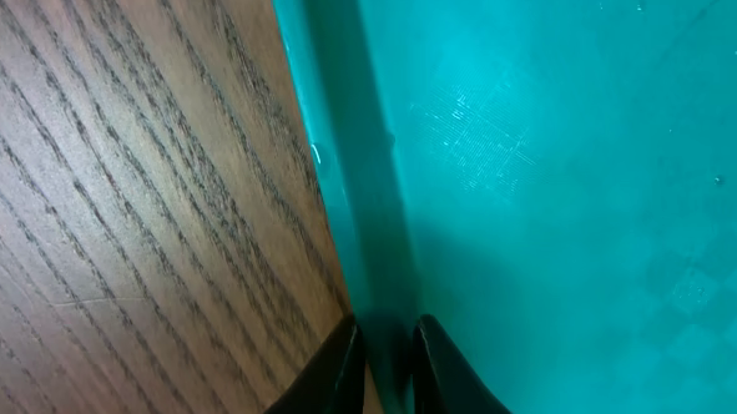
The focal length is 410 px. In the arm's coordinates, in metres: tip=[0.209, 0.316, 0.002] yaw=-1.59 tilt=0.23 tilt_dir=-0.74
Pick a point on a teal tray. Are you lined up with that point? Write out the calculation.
Teal tray: at (544, 102)
Spot straight below the gripper: (385, 333)
Gap right in the image ~ 0.038 m
Gap up in the image ~ 0.053 m
Image right, in the arm's axes = (cos(yaw), sin(yaw)) = (cos(-1.59), sin(-1.59)) = (-0.019, -1.000)
Image up, in the arm's axes = (-sin(yaw), cos(yaw)) = (1.000, -0.019)
Move = gap right * image right + gap up * image up = 0.038 * (-0.019, -1.000) + 0.053 * (1.000, -0.019) = (0.052, -0.039) m
Target = tip + move = (0.209, 0.316) + (0.052, -0.039) = (0.261, 0.277) m
Length of the move = sqrt(0.052**2 + (-0.039)**2) = 0.065 m
Lined up (within 0.02 m)? 0.065 >= 0.02, so no
